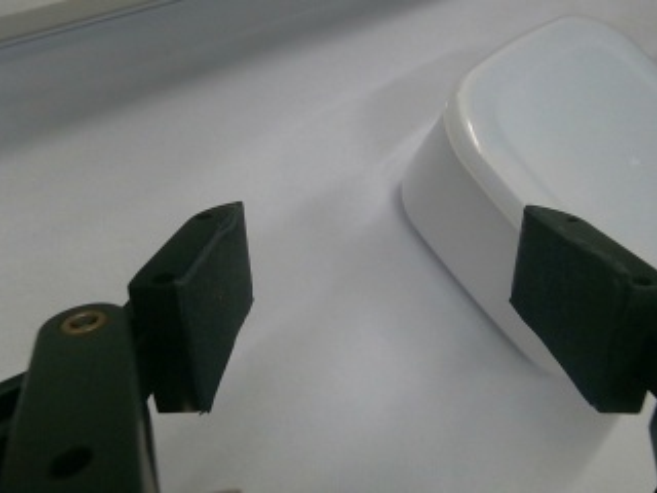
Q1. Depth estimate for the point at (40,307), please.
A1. 5.8 in, roughly.

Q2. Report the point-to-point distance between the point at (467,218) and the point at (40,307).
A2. Somewhere around 5.7 in.

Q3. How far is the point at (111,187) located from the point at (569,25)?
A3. They're about 7.5 in apart.

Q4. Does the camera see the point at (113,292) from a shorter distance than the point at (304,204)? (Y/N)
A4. Y

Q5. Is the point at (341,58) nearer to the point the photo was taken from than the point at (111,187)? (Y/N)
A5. N

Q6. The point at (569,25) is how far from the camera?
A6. That's 6.9 in.

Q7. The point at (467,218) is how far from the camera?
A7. The camera is 6.2 in from the point at (467,218).

